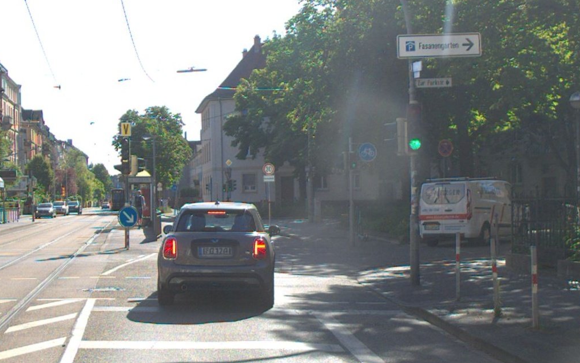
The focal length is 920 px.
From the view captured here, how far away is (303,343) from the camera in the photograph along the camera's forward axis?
9910mm

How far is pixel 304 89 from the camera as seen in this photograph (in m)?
36.5

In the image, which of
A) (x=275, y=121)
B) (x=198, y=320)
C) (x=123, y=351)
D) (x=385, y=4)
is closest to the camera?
(x=123, y=351)

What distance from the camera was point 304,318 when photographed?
12.2m

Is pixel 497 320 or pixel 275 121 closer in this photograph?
pixel 497 320

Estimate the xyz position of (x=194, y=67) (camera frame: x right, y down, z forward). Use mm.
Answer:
(-5288, -5999, 50760)

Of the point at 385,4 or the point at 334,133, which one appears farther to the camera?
the point at 334,133

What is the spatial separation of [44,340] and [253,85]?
6538 cm

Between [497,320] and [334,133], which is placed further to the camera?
[334,133]

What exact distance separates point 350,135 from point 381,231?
13.8ft

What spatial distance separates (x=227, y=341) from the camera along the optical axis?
9.99m

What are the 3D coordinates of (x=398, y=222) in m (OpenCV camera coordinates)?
(3.94, 1.42, 33.92)

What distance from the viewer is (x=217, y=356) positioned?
891 cm

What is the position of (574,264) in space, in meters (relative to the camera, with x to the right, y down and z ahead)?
(4.70, 1.32, 15.69)

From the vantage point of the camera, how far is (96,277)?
17.5 meters

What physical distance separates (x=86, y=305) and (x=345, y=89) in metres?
24.2

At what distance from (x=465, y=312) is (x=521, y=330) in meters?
1.53

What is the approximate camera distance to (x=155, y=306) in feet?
42.5

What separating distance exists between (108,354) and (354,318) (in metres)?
4.27

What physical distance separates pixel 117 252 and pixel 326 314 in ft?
49.3

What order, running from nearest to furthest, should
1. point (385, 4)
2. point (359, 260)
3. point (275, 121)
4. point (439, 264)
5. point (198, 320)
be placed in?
point (198, 320), point (439, 264), point (359, 260), point (385, 4), point (275, 121)

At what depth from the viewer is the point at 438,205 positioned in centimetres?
2829

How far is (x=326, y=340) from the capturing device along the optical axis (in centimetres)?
1035
